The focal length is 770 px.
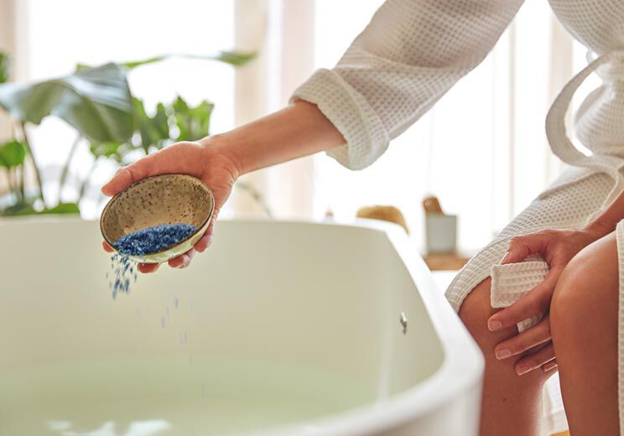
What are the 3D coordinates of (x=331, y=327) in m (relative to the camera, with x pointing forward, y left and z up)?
(1.38, -0.04, -0.20)

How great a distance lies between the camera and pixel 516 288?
0.79 meters

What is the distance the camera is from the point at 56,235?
147cm

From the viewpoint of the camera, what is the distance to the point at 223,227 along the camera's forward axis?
147 centimetres

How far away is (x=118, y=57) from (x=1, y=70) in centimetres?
76

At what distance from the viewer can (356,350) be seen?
1.34 m

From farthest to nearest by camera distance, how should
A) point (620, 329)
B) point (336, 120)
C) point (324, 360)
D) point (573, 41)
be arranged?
point (573, 41) → point (324, 360) → point (336, 120) → point (620, 329)

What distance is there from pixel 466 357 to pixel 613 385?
8.6 inches

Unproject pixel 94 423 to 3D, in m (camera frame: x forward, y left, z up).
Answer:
(1.34, 0.38, -0.36)

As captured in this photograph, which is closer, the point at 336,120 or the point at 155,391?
the point at 336,120

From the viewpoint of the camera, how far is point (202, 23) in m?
2.72

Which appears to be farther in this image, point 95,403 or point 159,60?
point 159,60

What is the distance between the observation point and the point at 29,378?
144 cm

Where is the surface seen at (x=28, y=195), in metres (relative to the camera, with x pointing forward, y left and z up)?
(2.22, 0.82, 0.06)

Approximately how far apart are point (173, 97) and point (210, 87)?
0.14 m

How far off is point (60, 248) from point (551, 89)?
178cm

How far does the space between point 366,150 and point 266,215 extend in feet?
5.14

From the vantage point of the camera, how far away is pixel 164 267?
1.43 m

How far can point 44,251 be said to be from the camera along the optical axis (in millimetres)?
1461

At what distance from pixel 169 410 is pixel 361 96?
0.68m

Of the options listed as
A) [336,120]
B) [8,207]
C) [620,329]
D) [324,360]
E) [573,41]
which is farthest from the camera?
[573,41]

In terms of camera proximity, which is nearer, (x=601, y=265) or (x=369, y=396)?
(x=601, y=265)

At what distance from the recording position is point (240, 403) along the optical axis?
1397mm
